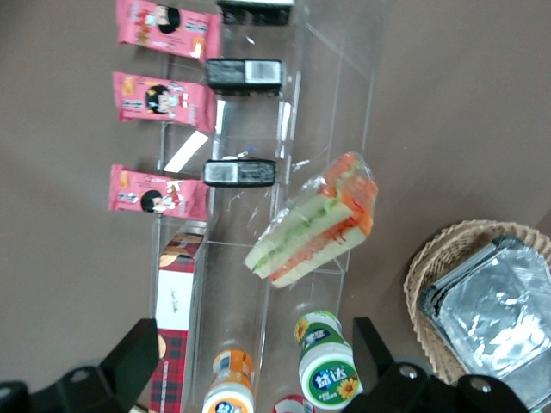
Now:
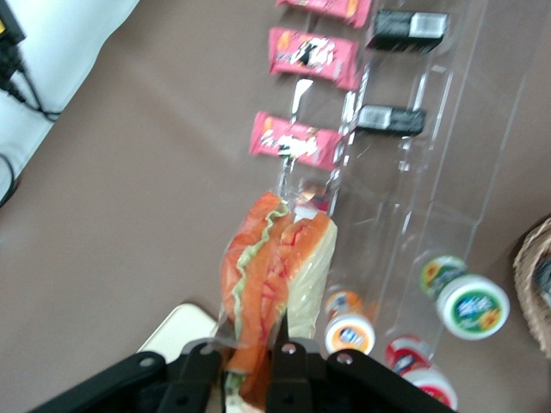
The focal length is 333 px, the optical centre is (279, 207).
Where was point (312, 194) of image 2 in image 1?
[175, 254]
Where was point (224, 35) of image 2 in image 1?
[71, 77]
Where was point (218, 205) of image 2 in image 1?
[92, 263]
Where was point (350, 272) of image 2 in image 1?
[247, 317]
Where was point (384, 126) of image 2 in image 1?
[234, 180]
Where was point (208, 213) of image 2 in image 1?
[83, 274]
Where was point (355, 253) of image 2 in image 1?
[248, 297]
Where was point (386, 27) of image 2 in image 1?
[219, 75]
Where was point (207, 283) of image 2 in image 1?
[94, 349]
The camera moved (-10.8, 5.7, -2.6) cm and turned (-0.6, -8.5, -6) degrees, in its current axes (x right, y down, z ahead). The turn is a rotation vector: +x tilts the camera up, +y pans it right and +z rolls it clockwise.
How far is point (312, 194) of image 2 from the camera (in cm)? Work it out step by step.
In image 1: (175, 254)
Lens distortion: small
Corrected for the turn = (175, 254) rotated by (0.6, 8.5, 6) degrees = (223, 241)
Disparity in x = 223 − 312 = -89 px
Pixels from centre = 223 − 279 = -56 px
Depth = (focal length × move right − pixels from centre × move ahead) ÷ disparity = (333 × (-10.8) − (-56) × (-2.6)) ÷ (-89) = (-3596.4 − 145.6) ÷ (-89) = -3742 ÷ (-89) = 42.0 cm
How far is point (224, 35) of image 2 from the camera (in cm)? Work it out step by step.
In image 1: (71, 77)
Lens distortion: small
Corrected for the turn = (71, 77) rotated by (0.6, 8.5, 6) degrees = (147, 65)
Disparity in x = 147 − 224 = -77 px
Pixels from centre = 147 − 279 = -132 px
Depth = (focal length × move right − pixels from centre × move ahead) ÷ disparity = (333 × (-10.8) − (-132) × (-2.6)) ÷ (-77) = (-3596.4 − 343.2) ÷ (-77) = -3939.6 ÷ (-77) = 51.2 cm
